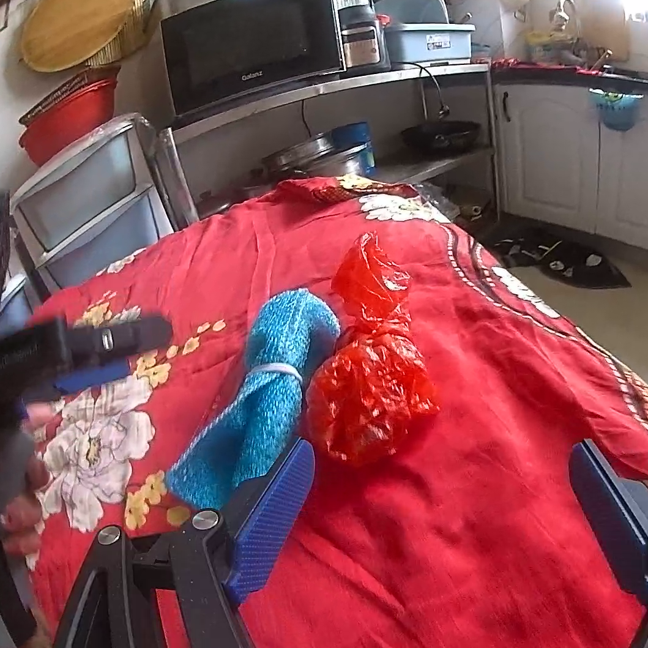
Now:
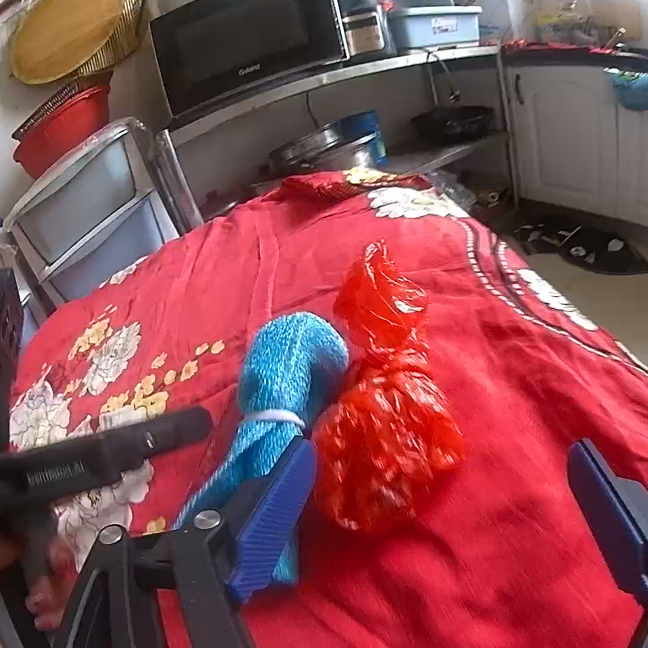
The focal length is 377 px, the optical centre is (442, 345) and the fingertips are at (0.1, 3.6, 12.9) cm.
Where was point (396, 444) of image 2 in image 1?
[381, 388]
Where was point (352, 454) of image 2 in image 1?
[345, 394]
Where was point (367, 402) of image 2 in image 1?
[359, 353]
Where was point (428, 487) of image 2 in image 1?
[406, 429]
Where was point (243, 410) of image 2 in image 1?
[250, 364]
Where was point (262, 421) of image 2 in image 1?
[267, 372]
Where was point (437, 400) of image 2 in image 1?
[417, 357]
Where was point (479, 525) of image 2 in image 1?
[449, 464]
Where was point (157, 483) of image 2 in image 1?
[158, 440]
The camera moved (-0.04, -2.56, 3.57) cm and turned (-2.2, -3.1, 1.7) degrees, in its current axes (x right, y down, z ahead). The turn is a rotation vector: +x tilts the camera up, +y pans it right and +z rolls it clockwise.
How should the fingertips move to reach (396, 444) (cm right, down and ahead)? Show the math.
Match in image 1: (381, 388)
Lens distortion: small
Without the rotation = (381, 388) rotated by (2.2, 3.1, -1.7) degrees = (403, 375)
Parallax in y = 375 - 444 = -69 px
Pixels from centre = 375 - 345 = 30 px
Depth = (focal length * move down - pixels from centre * move ahead) / parallax = (377 * (-2.56) - 30 * 3.57) / (-69) = (-965.12 - 107.1) / (-69) = -1072.22 / (-69) = 15.5 cm
Right of the camera = (x - centre x) * depth / focal length = (396 - 442) * 15.5 / 377 = -1.9 cm
Down from the camera = (y - centre y) * depth / focal length = (444 - 345) * 15.5 / 377 = 4.1 cm
Offset = (right, down, depth) - fingertips = (-1.9, 4.1, 15.5) - (0.1, 3.6, 12.9) = (-2.0, 0.5, 2.6) cm
Between the fingers? no
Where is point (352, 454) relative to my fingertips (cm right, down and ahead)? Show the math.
Match in image 1: (345, 394)
Lens distortion: small
Without the rotation = (345, 394) rotated by (2.2, 3.1, -1.7) degrees = (368, 381)
Parallax in y = 381 - 454 = -73 px
Pixels from centre = 381 - 345 = 36 px
Depth = (focal length * move down - pixels from centre * move ahead) / parallax = (377 * (-2.56) - 36 * 3.57) / (-73) = (-965.12 - 128.52) / (-73) = -1093.64 / (-73) = 15.0 cm
Right of the camera ~ -3.7 cm
Down from the camera ~ 4.5 cm
Offset = (right, down, depth) - fingertips = (-3.7, 4.5, 15.0) - (0.1, 3.6, 12.9) = (-3.8, 0.9, 2.1) cm
Between the fingers? no
